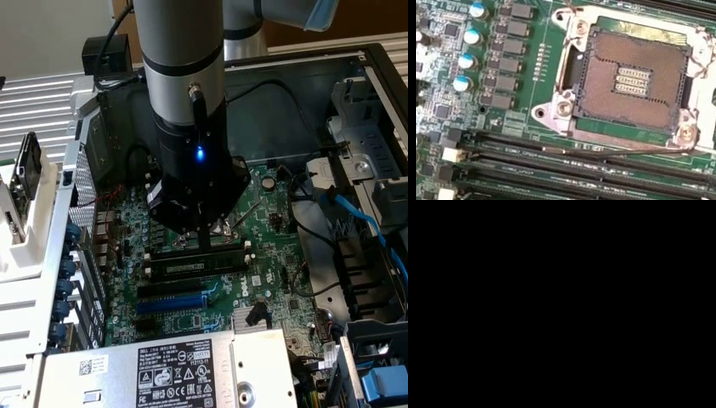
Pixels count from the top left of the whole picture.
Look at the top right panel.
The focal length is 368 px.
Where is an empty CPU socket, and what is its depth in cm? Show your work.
Position in the image: (627, 81)
Opposite edges: (583, 71), (684, 90)
Size in the image = sqrt((684 - 583)^2 + (90 - 71)^2) = 103 px
Physical size: about 5.9 cm
Depth = focal length * physical size / size in the image = 368 * 5.9 / 103 = 21.1 cm
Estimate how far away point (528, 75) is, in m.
0.210
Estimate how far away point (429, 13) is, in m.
0.209
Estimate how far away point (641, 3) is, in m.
0.212
